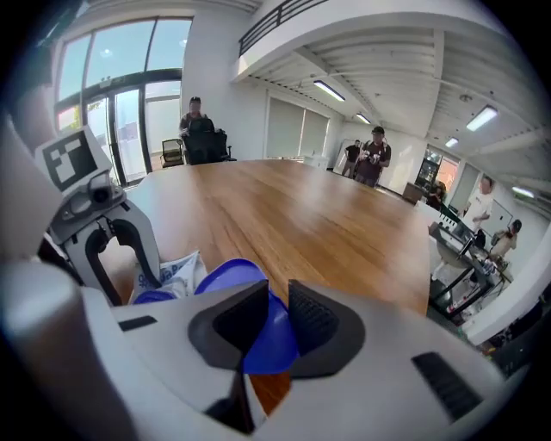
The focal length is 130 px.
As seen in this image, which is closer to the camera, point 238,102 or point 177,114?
point 177,114

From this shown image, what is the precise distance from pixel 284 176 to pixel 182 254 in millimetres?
482

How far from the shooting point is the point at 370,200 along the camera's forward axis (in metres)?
0.427

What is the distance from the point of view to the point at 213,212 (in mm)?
271

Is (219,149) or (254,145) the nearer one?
(219,149)

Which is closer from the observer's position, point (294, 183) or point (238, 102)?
point (294, 183)

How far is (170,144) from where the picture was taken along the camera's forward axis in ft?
8.326

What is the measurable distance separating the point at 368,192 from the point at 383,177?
602.2 centimetres

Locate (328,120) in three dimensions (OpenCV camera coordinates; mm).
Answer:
(2370, -4406, 4880)

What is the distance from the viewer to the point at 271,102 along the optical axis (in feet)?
10.903

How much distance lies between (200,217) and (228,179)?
257 millimetres

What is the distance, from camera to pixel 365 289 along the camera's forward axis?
14.4 centimetres

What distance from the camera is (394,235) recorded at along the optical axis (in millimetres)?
252

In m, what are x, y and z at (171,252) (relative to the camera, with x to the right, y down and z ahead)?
(-0.163, 0.056, 0.167)

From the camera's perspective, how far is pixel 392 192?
4381 millimetres

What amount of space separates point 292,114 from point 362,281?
5.338 m

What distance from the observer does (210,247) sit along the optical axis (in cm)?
18.9
